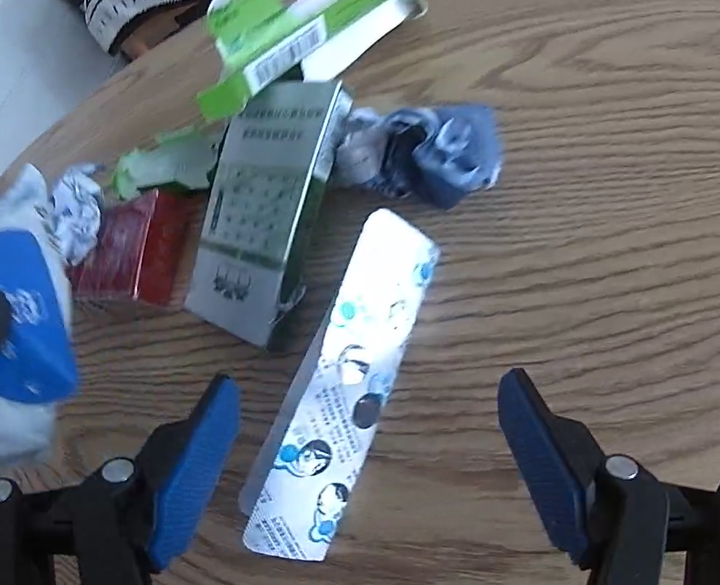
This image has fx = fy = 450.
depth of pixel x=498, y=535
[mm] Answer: 113 millimeters
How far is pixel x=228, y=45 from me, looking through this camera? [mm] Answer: 135 millimeters
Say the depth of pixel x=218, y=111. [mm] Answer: 156 millimeters
